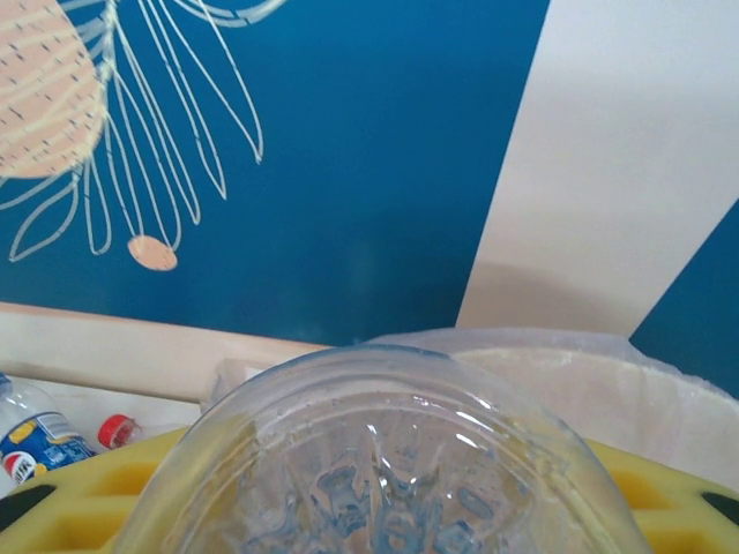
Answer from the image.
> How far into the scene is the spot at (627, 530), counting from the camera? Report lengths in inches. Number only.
2.2
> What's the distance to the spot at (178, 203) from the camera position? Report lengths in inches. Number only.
11.5
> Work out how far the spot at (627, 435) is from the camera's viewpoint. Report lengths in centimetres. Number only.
20.2
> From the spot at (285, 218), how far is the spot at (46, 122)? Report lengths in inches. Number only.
5.8
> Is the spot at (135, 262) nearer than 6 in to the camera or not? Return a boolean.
False
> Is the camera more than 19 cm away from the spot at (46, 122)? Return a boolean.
True
